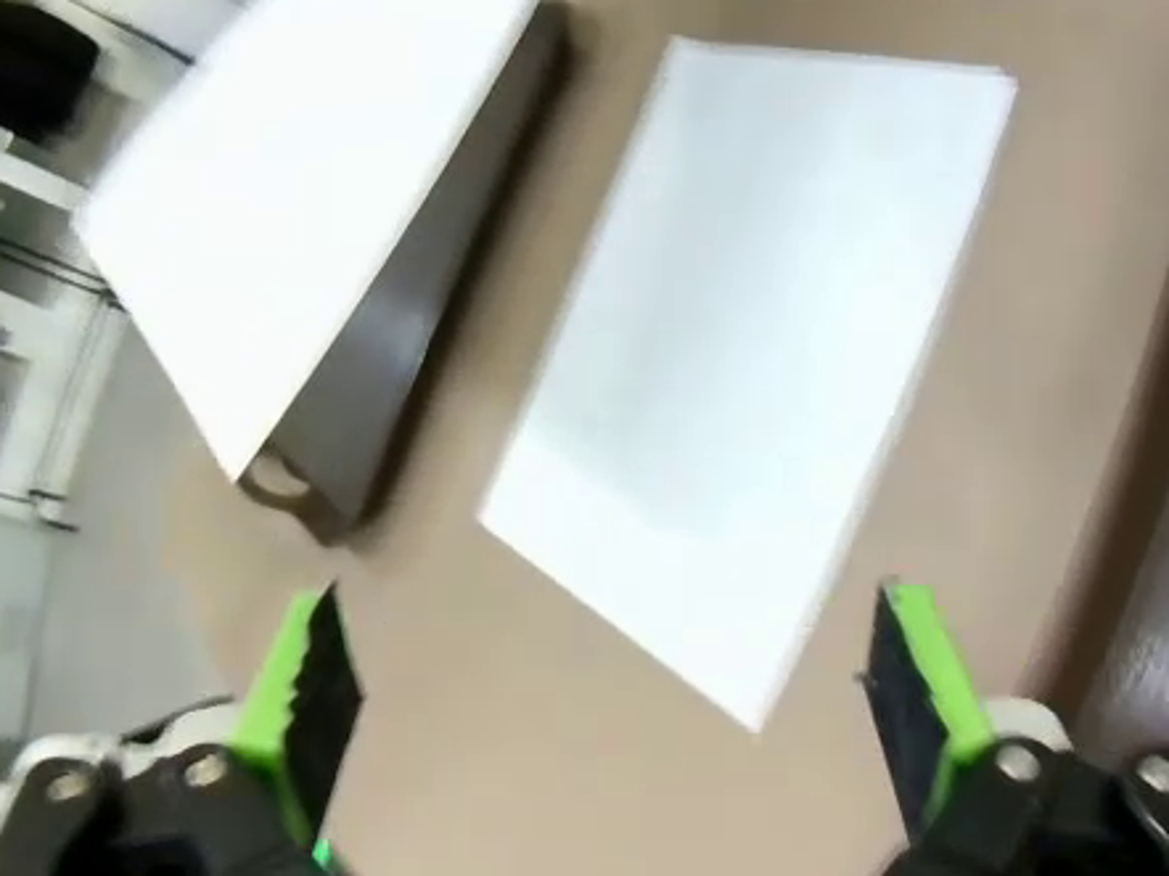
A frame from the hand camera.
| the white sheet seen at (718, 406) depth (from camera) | 438 millimetres |
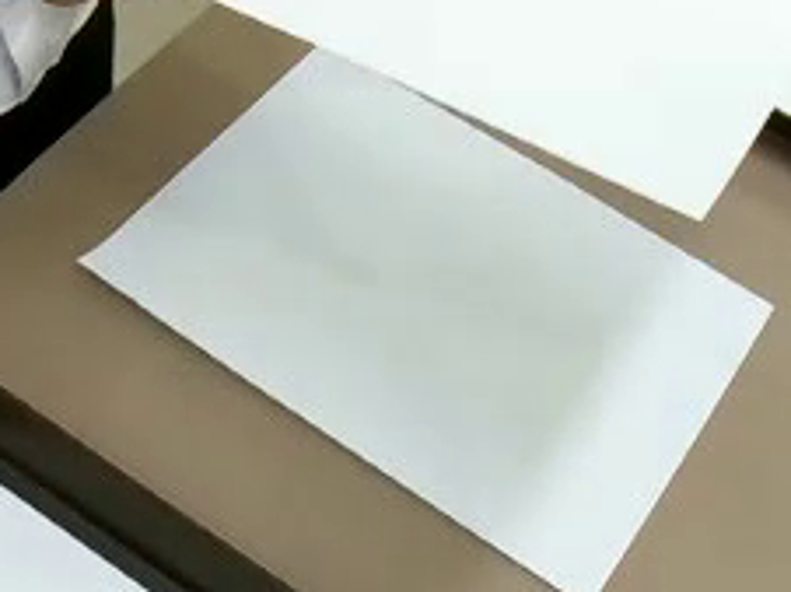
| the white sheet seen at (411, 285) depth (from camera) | 631 millimetres |
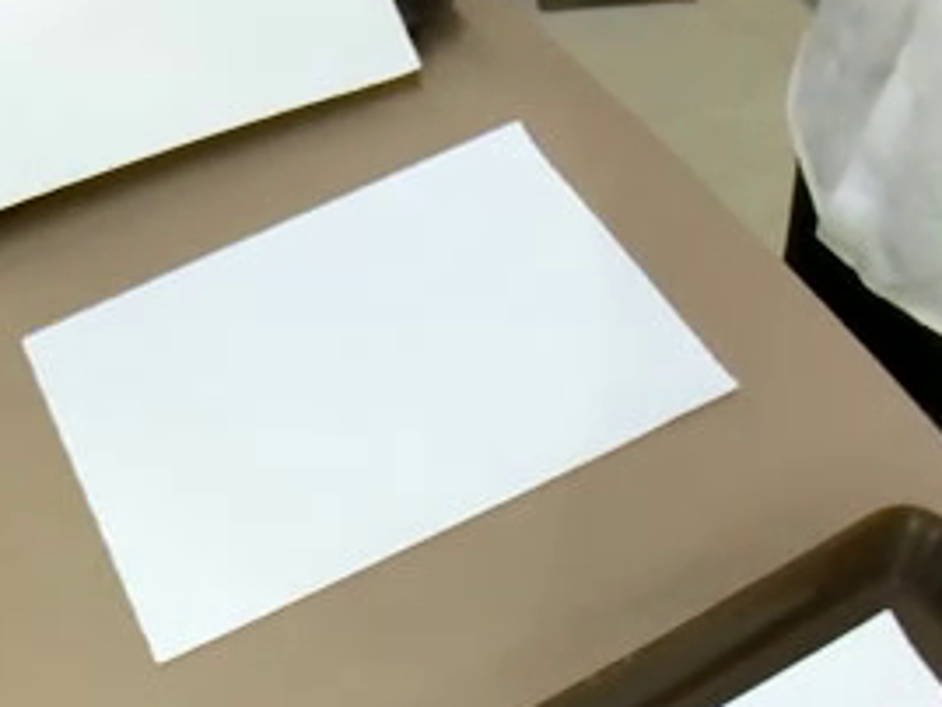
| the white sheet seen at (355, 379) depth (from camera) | 601 millimetres |
